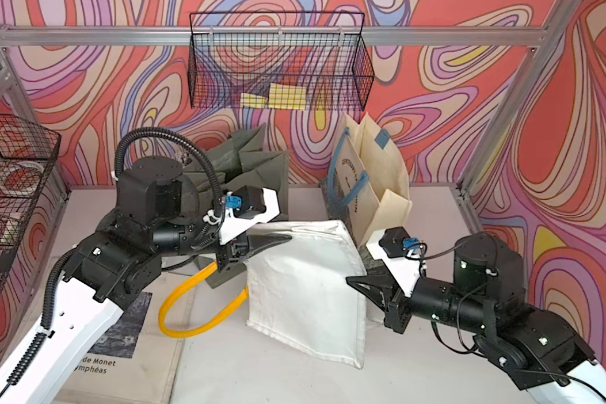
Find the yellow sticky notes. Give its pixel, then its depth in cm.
(278, 93), 92.7 cm
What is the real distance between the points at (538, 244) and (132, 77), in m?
1.025
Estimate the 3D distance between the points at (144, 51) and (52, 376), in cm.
77.9
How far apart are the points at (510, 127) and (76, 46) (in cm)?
107.6
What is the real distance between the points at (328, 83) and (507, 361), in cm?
76.7
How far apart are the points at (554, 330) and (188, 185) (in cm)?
43.8
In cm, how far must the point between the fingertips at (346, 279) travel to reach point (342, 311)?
6.2
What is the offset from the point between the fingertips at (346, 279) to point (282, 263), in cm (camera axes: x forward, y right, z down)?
5.6, -9.5, -2.1
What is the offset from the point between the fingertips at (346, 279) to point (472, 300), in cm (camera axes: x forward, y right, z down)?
-15.1, 11.4, 0.6
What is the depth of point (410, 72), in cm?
100.4
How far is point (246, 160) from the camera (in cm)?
92.3
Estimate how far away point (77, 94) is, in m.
1.039
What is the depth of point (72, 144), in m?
1.147
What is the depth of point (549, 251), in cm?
93.2
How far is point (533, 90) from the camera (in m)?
0.985
